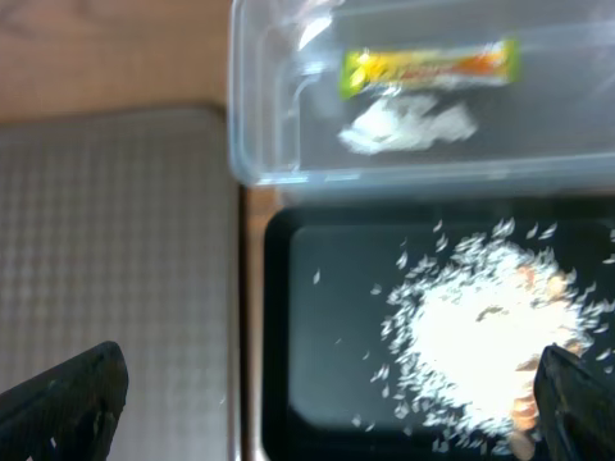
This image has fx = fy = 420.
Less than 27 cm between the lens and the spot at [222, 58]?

No

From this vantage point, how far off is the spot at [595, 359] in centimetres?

28.4 cm

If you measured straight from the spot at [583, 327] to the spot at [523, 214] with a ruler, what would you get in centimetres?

9.1 cm

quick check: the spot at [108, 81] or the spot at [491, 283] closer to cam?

The spot at [491, 283]

